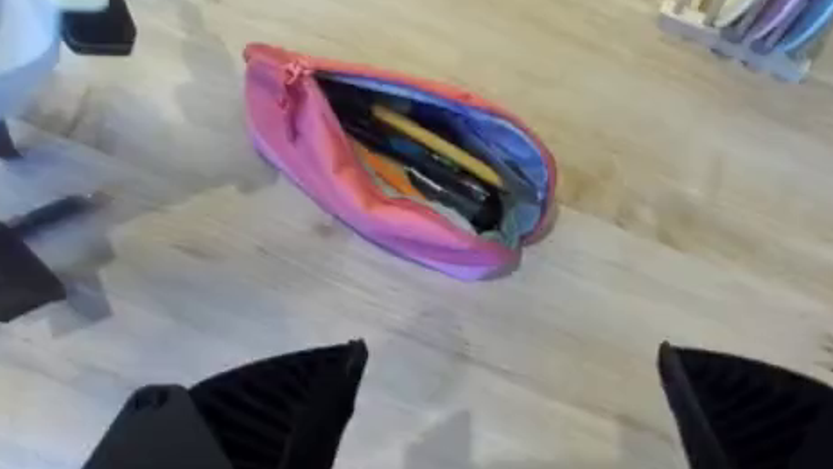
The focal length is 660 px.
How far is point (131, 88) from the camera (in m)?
0.487
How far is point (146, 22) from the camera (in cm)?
50.0
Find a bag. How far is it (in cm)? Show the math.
Position in the image: (394, 164)
Opposite edges: (360, 233), (422, 78)
Apparent span = √((422 − 360)² + (233 − 78)²) = 167 px
Real span ≈ 10.5 cm
Distance = focal length × real span / apparent span = 660 × 10.5 / 167 = 41.5 cm
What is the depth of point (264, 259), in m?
0.465
